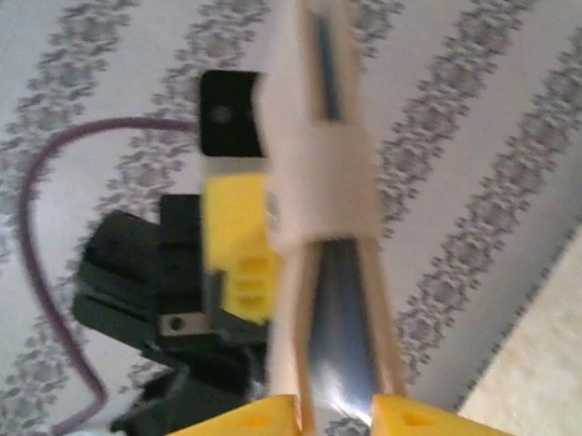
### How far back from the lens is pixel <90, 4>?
601 mm

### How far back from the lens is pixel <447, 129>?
602 mm

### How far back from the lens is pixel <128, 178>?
626 mm

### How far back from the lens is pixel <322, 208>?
96 mm

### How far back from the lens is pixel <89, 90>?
614 mm

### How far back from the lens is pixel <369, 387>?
94 mm

